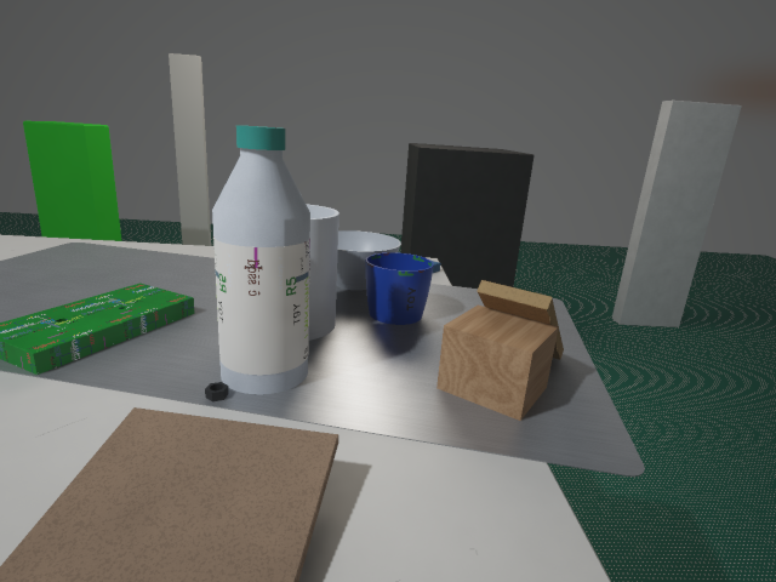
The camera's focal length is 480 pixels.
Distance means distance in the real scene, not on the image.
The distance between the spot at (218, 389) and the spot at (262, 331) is 5.4 centimeters.
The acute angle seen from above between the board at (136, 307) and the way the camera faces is 24°.
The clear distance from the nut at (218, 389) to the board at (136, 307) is 11.5 centimeters.
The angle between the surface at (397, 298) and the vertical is 7°.
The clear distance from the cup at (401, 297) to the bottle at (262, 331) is 10.2 centimeters.
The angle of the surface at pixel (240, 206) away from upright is 28°.
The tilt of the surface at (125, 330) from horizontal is 90°.
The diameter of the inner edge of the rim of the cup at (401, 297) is 6.3 centimeters.
